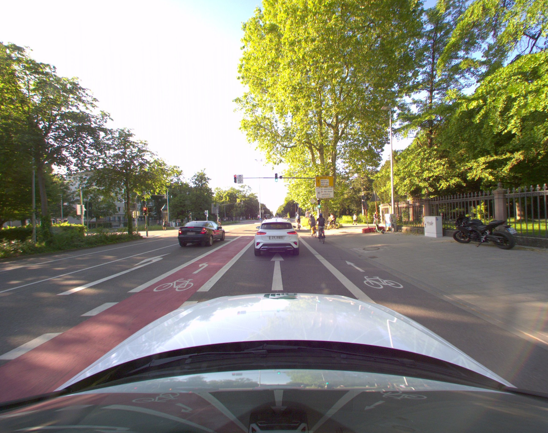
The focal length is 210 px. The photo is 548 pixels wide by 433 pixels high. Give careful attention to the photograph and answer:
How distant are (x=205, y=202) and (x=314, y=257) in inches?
2401

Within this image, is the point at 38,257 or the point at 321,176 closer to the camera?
the point at 38,257

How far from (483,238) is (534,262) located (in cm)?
226

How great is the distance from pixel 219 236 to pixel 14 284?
28.0ft

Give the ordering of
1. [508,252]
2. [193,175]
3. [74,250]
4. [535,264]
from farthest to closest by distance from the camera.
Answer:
1. [193,175]
2. [74,250]
3. [508,252]
4. [535,264]

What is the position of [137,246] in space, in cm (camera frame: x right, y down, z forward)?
(-851, 190, 1246)

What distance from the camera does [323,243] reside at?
38.6 feet

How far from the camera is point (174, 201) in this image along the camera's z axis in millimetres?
56302

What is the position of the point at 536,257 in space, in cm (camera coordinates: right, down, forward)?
(691, 112, 547)

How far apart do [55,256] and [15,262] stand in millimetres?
1557

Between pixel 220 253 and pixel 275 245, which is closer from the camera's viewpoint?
pixel 275 245

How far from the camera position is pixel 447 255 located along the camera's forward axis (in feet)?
21.6

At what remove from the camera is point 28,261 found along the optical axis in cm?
931

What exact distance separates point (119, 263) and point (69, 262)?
283cm

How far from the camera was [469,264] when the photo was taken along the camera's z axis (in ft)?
18.3

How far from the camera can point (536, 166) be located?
17054mm

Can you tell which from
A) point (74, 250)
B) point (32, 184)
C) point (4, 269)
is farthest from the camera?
point (32, 184)

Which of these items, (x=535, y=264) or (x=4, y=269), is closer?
(x=535, y=264)

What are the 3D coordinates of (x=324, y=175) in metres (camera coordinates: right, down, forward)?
(5.47, -4.64, 24.23)

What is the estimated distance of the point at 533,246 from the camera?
259 inches

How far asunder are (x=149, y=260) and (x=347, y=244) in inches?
357

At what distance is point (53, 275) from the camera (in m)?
6.09

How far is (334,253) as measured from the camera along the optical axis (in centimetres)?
857
